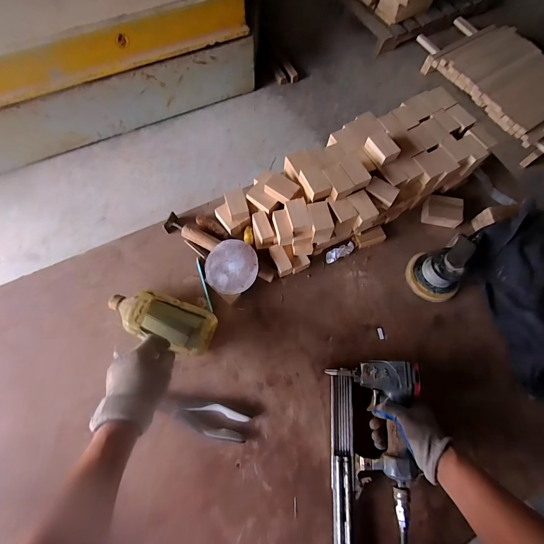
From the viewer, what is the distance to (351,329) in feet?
2.086

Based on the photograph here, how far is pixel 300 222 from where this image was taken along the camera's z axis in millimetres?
606

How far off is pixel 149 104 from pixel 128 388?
1614 millimetres

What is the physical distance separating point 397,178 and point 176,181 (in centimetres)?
130.7

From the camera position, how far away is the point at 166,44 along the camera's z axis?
1.388 m

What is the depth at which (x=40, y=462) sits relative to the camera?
1.732 ft

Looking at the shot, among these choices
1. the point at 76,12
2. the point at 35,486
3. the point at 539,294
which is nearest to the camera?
the point at 35,486

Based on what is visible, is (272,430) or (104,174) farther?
(104,174)

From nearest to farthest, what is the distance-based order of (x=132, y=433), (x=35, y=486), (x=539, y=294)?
(x=132, y=433), (x=35, y=486), (x=539, y=294)

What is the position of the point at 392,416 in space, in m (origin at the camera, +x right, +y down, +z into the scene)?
(0.207, 0.247, 0.516)

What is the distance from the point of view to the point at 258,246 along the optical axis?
67.4 centimetres

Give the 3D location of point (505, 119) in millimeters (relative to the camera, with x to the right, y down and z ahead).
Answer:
(1242, -807, 1597)

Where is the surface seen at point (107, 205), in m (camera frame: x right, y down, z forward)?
(-0.849, -0.345, 1.551)

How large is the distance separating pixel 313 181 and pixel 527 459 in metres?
0.665

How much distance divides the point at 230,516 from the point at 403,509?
0.291 m

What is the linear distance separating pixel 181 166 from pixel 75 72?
58.4 cm

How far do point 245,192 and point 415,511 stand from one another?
68.2cm

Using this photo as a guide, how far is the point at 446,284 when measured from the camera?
64.6 centimetres

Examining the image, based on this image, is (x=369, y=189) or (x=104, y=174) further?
(x=104, y=174)

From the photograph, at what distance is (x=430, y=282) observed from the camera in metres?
0.644

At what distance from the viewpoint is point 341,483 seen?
525 mm

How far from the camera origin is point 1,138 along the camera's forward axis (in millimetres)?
1427

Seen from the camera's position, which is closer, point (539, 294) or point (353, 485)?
point (353, 485)
